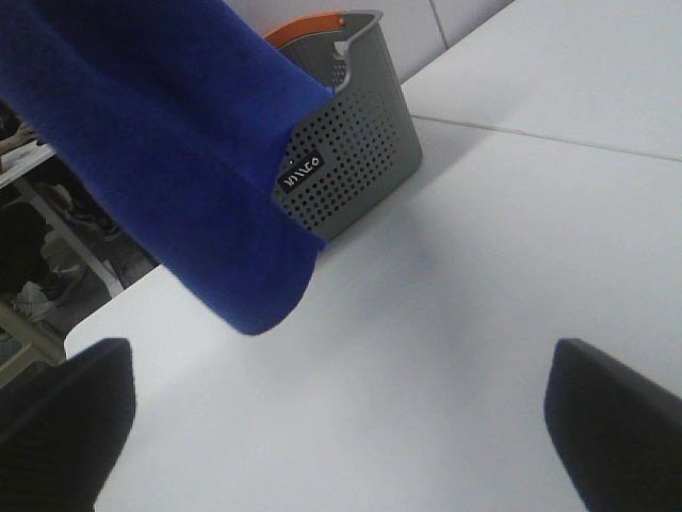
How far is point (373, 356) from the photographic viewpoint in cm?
47.0

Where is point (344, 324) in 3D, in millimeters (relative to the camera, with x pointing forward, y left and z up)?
(518, -3, -85)

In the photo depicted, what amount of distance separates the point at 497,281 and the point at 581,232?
0.280ft

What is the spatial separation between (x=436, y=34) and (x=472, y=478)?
2.497 ft

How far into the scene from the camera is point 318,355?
1.644ft

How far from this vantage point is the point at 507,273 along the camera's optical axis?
18.66 inches

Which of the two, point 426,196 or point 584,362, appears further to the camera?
point 426,196

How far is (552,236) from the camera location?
485mm

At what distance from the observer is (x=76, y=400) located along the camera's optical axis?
0.313ft

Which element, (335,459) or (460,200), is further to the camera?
(460,200)

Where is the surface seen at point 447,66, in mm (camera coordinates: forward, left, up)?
(898, -178, 286)

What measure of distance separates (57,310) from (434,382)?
11.394 ft

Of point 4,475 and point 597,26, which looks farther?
point 597,26

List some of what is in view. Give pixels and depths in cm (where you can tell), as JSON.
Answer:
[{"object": "grey basket", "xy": [345, 148], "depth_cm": 60.2}, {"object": "towel", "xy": [161, 139]}]

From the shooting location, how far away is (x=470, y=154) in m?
0.654

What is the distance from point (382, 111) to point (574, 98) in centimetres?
23.7

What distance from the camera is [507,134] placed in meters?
0.649

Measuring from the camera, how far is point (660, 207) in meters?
0.454
